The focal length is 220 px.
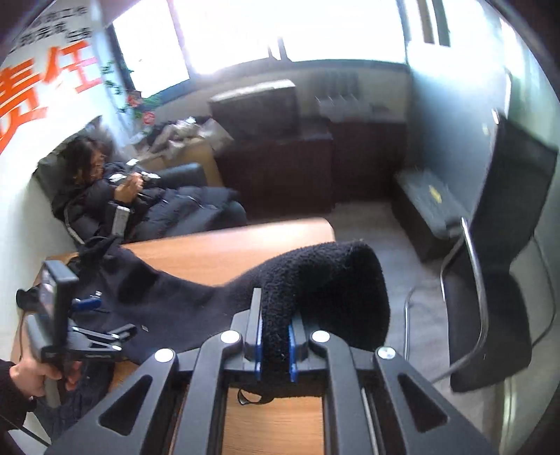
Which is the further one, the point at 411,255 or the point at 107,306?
the point at 411,255

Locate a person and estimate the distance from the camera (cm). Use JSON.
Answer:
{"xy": [102, 182], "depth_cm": 72.3}

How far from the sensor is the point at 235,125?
1139 millimetres

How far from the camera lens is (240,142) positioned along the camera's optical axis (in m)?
1.168

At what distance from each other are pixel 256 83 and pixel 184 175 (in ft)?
2.845

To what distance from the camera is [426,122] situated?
1.014 meters

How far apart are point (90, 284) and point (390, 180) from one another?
5.470 feet

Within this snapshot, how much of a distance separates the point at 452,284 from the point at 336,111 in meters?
1.110

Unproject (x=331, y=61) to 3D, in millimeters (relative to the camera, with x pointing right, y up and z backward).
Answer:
(413, 1190, -1052)

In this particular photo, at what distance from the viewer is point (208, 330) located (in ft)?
0.994

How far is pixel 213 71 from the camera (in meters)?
1.184

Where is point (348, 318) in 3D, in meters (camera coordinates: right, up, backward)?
(0.046, -0.049, -0.116)

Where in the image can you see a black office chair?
[504,245]

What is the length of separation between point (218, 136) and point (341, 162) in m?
0.767

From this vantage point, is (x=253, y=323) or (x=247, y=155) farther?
(x=247, y=155)

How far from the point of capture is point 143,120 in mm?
1213

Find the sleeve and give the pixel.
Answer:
(326,280)

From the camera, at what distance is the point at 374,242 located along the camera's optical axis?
1.217 m

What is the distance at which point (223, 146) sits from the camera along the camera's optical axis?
3.804 ft

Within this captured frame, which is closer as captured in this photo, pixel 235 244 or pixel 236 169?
pixel 235 244
